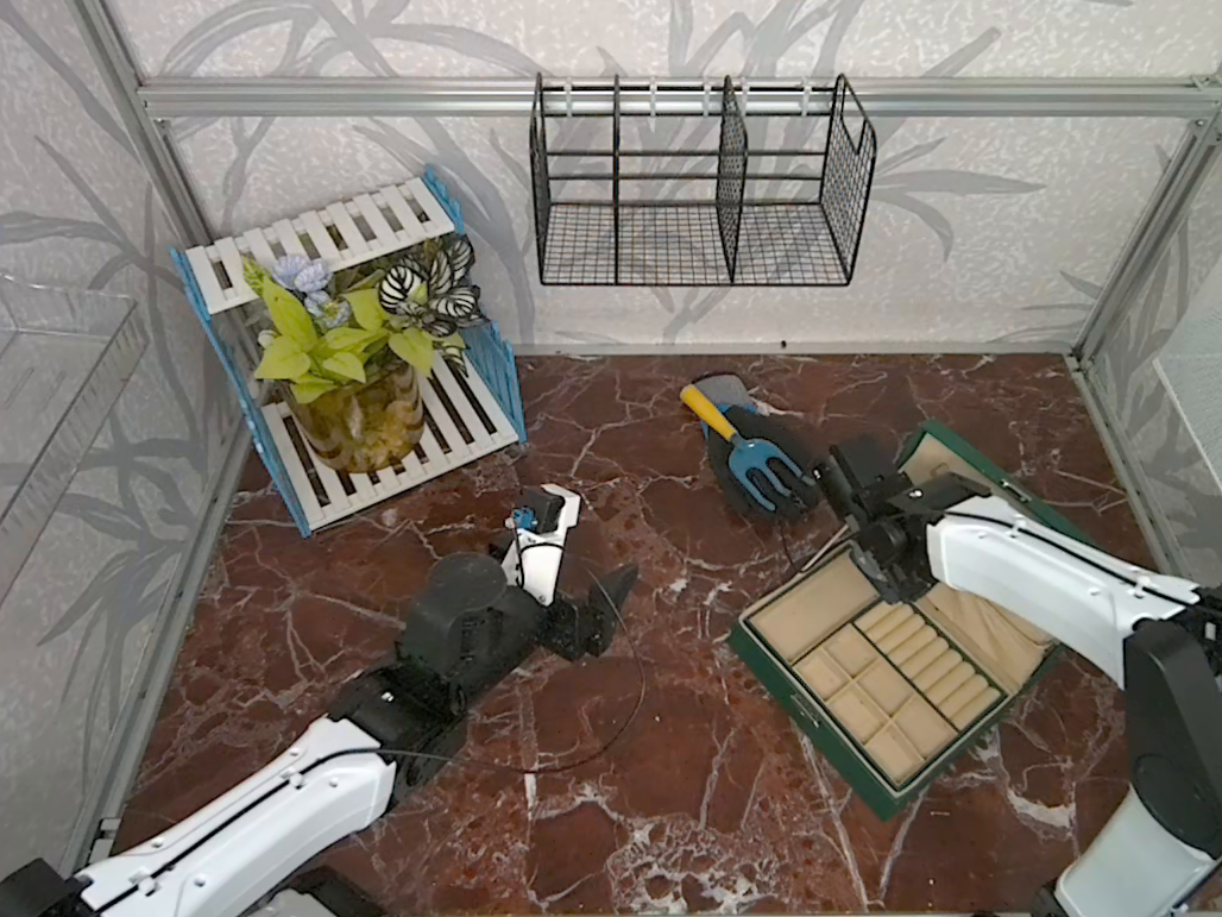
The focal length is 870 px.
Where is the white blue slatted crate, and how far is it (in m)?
(472, 408), 1.143 m
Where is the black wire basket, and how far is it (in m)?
(634, 183), 1.078 m
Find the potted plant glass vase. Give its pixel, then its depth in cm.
(352, 353), 88.1 cm
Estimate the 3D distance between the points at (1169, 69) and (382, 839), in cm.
114.8
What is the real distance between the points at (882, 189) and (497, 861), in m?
0.862
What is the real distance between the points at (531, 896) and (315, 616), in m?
0.387
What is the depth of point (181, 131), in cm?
100.4
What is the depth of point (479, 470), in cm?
110.2
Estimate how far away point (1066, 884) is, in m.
0.646
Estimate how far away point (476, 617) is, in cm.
60.7
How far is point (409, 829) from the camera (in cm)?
83.2
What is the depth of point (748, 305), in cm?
122.7
